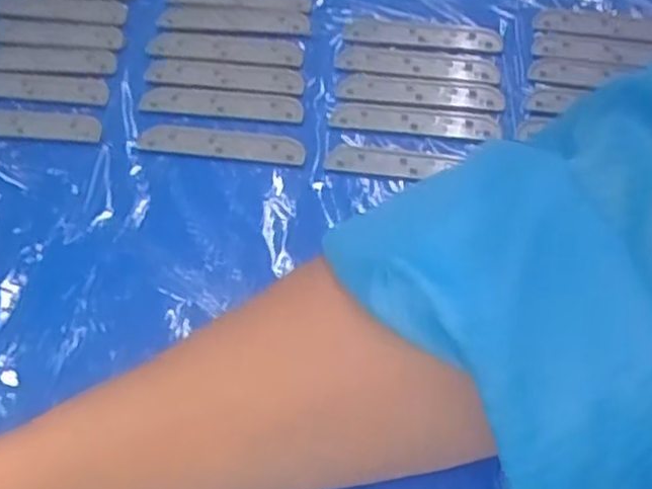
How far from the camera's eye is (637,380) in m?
0.19

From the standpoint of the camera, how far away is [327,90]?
363 mm

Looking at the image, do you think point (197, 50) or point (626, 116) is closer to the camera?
point (626, 116)

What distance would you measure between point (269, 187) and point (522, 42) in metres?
0.14

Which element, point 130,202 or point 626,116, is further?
point 130,202

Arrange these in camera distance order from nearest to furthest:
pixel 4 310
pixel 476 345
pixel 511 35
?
pixel 476 345 < pixel 4 310 < pixel 511 35

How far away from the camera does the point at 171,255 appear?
1.060 feet

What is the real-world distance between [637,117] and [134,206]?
0.21m

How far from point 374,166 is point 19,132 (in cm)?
17.1

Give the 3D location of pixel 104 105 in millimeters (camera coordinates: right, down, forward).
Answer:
(-105, -66, 377)

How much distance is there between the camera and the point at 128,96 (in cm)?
37.7

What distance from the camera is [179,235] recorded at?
1.083 feet

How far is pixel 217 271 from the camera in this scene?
313 millimetres

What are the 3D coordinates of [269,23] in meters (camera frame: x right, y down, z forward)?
(-0.027, -0.112, 0.390)

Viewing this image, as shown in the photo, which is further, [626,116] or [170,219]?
[170,219]

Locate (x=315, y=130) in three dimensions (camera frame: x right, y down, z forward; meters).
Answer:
(-0.004, -0.052, 0.347)

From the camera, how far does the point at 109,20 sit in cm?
40.7

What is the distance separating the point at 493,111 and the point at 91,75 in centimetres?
19.9

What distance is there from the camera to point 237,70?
376mm

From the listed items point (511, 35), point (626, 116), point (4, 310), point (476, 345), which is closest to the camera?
point (476, 345)

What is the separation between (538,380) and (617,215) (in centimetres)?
5.9

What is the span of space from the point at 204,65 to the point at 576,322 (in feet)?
0.83

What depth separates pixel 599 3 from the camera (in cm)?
36.4
